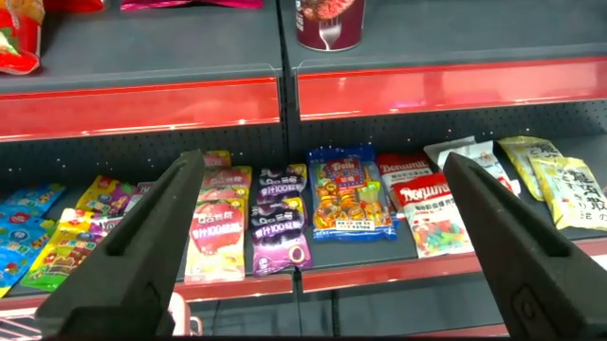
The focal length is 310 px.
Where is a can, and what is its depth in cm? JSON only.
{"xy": [327, 18], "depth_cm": 26.2}
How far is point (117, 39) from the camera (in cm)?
31.3
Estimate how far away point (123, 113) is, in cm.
25.8
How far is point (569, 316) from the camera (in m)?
0.065
